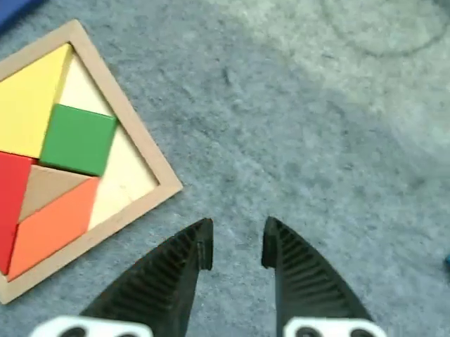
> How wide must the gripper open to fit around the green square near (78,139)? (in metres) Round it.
0.04 metres
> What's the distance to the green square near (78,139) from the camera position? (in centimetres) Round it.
19 centimetres
